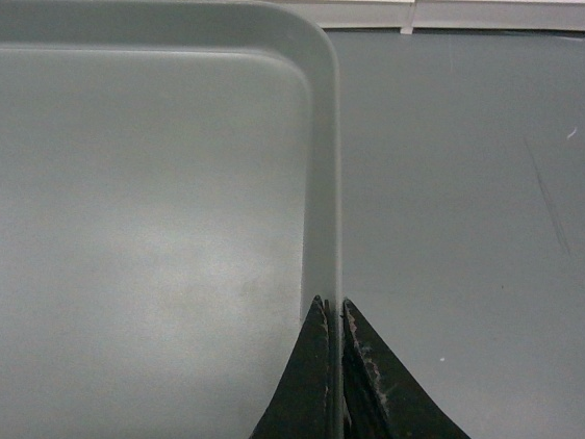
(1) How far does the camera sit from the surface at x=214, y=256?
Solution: Approx. 116 millimetres.
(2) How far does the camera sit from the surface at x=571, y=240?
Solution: Approx. 1024 millimetres.
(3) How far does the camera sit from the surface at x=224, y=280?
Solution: Approx. 112 millimetres.
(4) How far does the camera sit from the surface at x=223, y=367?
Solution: Approx. 101 millimetres.
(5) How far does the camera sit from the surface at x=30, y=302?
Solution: Approx. 109 millimetres.
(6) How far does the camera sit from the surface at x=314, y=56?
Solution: Approx. 141 millimetres.
